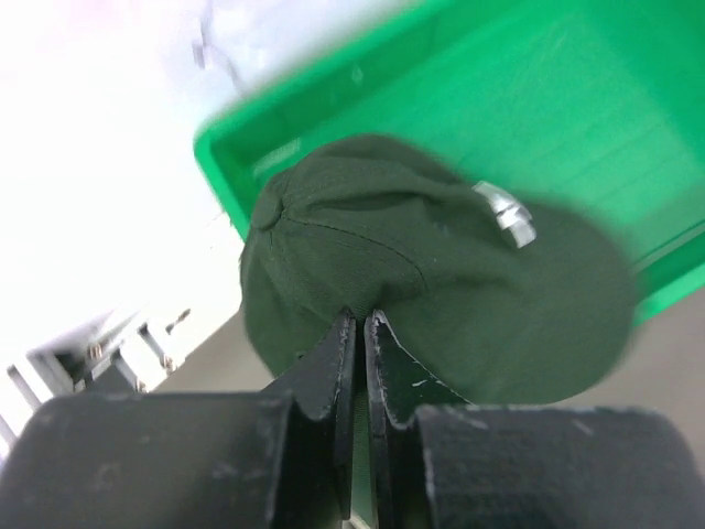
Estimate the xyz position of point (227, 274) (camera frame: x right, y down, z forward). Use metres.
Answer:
(-0.107, 0.008, 0.353)

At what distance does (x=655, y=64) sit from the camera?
329mm

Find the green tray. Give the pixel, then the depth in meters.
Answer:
[529, 89], 0.333 meters

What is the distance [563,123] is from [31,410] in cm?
46.5

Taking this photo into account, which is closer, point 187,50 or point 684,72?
point 187,50

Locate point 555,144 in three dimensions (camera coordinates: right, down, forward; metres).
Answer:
(0.151, -0.092, 0.326)

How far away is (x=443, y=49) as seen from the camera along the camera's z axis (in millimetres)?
329

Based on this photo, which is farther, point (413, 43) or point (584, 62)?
point (584, 62)

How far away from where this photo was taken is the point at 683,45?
1.067 feet

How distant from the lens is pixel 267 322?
16.3 centimetres

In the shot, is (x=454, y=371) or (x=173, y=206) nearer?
(x=454, y=371)

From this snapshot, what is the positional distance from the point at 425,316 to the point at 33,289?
27.6cm

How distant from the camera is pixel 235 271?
0.35m

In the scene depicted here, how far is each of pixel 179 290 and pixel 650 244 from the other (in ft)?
1.21

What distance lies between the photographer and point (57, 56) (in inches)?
7.15

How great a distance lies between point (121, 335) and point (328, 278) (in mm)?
291

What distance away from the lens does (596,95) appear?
329mm

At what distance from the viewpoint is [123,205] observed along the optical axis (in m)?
0.29

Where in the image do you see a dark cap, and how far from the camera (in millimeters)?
[441,266], 162 millimeters
